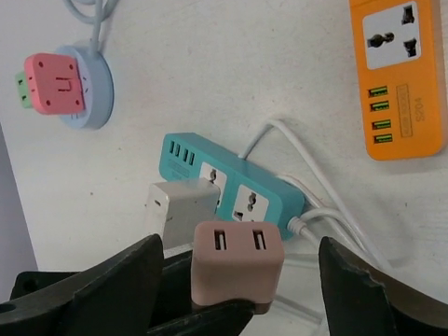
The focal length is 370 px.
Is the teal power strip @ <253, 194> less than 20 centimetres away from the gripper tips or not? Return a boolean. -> True
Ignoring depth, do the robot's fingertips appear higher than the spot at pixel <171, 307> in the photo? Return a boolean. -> True
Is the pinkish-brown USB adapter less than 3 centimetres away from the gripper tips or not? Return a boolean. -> True
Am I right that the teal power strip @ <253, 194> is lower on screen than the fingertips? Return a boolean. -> False
